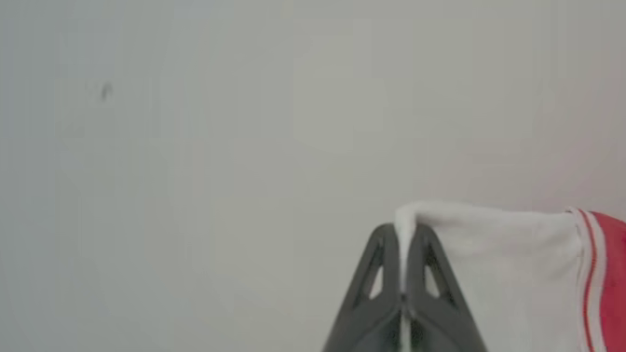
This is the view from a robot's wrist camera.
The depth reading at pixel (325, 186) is 24.6 cm.
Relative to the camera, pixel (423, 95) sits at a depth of 22.6 cm.
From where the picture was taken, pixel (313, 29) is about 22.0 cm away.
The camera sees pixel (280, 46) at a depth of 22.3 cm.
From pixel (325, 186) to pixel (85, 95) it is 12.0 cm.
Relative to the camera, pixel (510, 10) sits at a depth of 21.1 cm.
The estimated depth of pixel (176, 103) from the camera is 23.4 cm.
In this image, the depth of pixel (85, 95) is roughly 23.6 cm.
